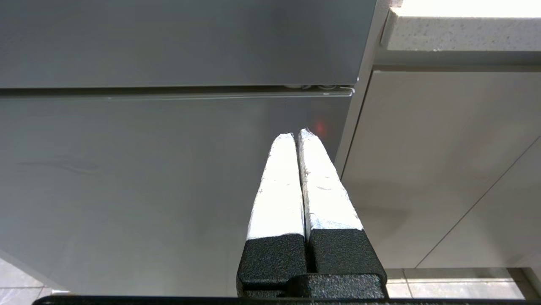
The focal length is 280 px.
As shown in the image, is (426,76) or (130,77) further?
(426,76)

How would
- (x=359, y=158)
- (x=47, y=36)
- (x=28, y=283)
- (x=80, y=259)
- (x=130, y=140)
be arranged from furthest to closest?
1. (x=28, y=283)
2. (x=80, y=259)
3. (x=359, y=158)
4. (x=130, y=140)
5. (x=47, y=36)

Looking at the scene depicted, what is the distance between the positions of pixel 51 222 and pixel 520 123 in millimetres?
806

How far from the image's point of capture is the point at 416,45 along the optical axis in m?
0.33

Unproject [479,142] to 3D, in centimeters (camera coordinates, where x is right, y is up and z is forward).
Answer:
(36.2, 2.3, 47.3)

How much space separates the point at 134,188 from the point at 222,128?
7.34 inches

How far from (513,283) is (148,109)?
4.082ft

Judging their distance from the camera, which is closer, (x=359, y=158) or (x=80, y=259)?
(x=359, y=158)

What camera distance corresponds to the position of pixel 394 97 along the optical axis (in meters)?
0.40

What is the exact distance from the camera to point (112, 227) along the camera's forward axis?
497 mm

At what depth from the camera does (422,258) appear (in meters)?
0.83

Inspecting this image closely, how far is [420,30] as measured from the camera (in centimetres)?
31.7

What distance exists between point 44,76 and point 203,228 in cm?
33.2

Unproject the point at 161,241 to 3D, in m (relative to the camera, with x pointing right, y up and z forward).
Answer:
(-0.213, -0.166, 0.538)

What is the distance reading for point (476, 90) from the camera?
39.6 cm

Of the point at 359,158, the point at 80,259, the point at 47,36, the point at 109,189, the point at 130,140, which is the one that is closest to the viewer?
the point at 47,36

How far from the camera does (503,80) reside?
385 millimetres

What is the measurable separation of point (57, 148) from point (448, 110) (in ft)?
1.80

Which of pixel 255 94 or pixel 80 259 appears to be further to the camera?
pixel 80 259

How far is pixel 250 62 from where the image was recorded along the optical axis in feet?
0.88

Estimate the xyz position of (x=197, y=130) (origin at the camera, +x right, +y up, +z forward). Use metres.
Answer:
(-0.087, 0.031, 0.330)

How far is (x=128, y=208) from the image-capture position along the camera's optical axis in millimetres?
451

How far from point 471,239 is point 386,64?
650 millimetres
